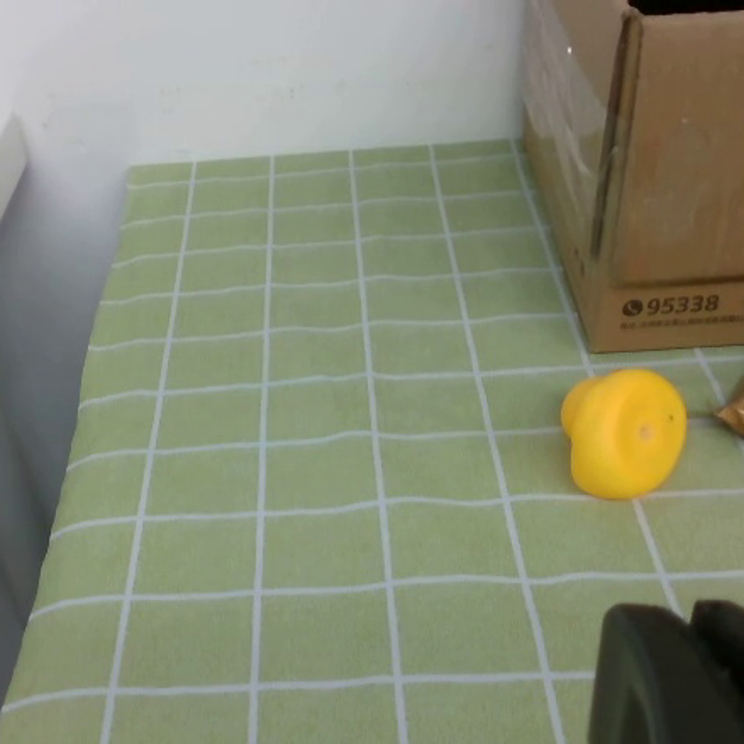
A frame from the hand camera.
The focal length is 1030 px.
Input: How wide is the yellow toy located at (624, 434) where the fingers would close on it?
Output: approx. 48 millimeters
Input: How far into the scene is the yellow toy located at (624, 434), counting from the camera?
Output: approx. 414 millimeters
